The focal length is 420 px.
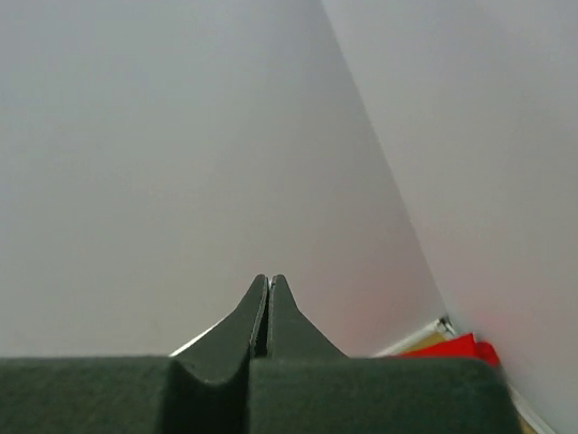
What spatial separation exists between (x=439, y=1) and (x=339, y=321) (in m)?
0.637

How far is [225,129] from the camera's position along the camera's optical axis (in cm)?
69.5

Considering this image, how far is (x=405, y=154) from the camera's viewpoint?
693mm

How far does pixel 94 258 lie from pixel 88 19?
37.3 centimetres

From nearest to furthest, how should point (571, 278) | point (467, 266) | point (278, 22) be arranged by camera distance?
point (571, 278), point (278, 22), point (467, 266)

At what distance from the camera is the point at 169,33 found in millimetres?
628

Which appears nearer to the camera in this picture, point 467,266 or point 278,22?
point 278,22

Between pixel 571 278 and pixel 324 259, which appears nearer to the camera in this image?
pixel 571 278

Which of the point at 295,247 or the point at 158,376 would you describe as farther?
the point at 295,247

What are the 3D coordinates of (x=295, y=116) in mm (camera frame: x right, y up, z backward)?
(11, 169, -715)

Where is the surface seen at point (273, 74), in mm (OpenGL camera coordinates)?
(-24, 228, -683)

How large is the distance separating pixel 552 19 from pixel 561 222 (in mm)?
206

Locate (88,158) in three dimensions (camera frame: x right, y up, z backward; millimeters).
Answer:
(-315, 92, -660)

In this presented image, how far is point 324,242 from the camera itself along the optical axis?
2.665ft

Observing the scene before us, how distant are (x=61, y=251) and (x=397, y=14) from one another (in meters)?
0.624

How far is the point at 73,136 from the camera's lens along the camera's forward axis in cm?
64.4

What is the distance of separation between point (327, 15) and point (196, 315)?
57.5 centimetres

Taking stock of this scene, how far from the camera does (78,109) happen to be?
632 millimetres

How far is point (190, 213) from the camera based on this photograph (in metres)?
0.730

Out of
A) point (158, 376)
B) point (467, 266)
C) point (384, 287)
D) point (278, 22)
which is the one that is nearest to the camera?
point (158, 376)

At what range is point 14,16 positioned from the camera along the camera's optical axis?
57.5 cm

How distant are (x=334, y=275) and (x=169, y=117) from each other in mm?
429

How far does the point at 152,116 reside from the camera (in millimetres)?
661
